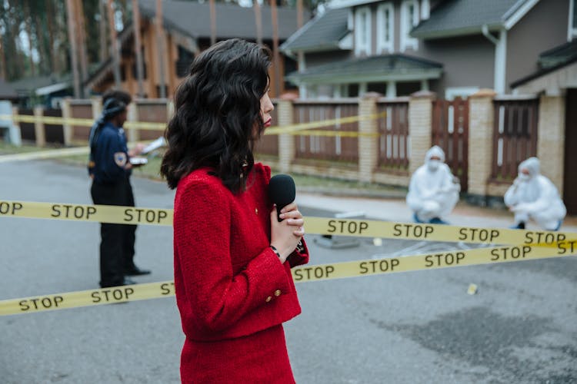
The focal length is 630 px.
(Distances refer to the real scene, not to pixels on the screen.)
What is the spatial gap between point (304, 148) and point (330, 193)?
3.13 m

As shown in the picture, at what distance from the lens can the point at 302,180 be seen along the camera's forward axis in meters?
14.9

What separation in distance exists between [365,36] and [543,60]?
712 centimetres

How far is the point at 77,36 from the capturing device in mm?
42156

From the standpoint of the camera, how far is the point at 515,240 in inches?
157

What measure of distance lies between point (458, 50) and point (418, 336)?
15547 mm

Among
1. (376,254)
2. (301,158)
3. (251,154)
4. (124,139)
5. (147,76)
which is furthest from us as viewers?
(147,76)

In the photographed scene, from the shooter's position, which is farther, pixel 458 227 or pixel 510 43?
pixel 510 43

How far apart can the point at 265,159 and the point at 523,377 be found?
1341 centimetres

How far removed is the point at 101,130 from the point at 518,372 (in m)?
4.06

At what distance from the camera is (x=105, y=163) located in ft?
18.9

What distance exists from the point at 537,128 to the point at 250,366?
963 cm

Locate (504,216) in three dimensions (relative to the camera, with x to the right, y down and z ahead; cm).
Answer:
(350, 40, 1026)

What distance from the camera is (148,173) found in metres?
16.5

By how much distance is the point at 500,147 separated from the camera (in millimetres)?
11148

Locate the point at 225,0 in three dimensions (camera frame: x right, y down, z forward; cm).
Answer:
(-510, -1563, 5156)

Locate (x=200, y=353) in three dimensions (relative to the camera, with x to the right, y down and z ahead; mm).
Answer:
(-267, 491, 1920)

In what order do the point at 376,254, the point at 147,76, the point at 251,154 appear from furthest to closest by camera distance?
the point at 147,76, the point at 376,254, the point at 251,154

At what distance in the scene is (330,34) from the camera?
24656 millimetres

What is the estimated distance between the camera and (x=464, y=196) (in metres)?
11.8

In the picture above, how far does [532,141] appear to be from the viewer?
413 inches

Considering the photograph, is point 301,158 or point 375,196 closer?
point 375,196

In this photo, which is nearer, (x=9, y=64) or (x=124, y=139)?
(x=124, y=139)
